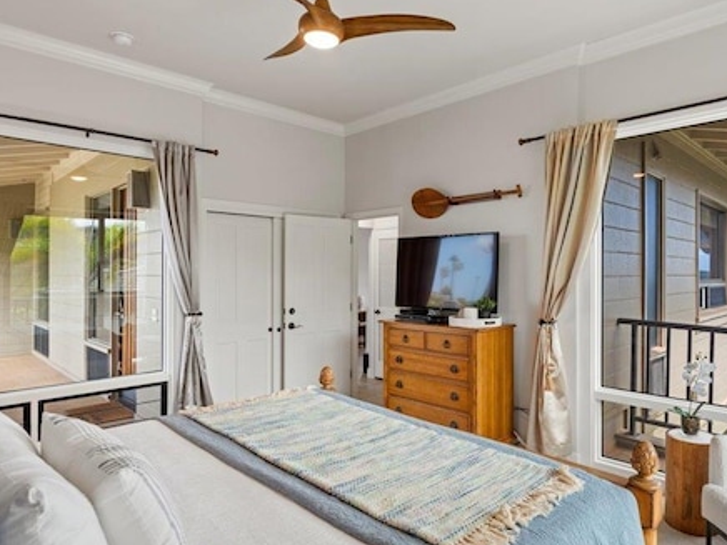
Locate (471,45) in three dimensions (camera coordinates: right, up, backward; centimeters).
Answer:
(76, 158, -353)

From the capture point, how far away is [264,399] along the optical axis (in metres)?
2.73

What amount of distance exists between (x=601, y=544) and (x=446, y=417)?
7.78 ft

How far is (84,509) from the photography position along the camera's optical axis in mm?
1150

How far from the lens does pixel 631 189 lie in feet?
12.1

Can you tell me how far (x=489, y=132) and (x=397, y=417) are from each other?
105 inches

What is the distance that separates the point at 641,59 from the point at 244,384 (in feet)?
13.5

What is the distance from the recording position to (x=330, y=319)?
5333 millimetres

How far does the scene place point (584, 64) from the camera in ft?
11.4

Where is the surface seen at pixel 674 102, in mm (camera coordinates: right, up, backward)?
(1958, 1072, -3040)

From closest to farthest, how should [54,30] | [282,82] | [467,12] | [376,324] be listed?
[467,12] → [54,30] → [282,82] → [376,324]

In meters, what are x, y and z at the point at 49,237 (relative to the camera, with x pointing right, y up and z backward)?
(-2.20, 0.25, -3.98)

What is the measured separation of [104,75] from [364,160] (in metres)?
2.31

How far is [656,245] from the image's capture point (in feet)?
12.4

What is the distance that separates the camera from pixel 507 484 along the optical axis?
5.24 ft

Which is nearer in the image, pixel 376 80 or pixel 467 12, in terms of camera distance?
pixel 467 12

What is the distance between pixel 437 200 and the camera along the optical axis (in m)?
4.47

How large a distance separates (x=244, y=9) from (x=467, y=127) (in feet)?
6.43

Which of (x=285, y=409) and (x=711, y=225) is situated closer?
(x=285, y=409)

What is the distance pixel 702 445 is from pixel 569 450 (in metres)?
1.08

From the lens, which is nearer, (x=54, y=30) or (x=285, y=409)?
(x=285, y=409)

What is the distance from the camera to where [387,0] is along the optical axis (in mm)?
3028

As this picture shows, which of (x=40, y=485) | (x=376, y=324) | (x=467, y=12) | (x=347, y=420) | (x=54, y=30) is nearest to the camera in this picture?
(x=40, y=485)
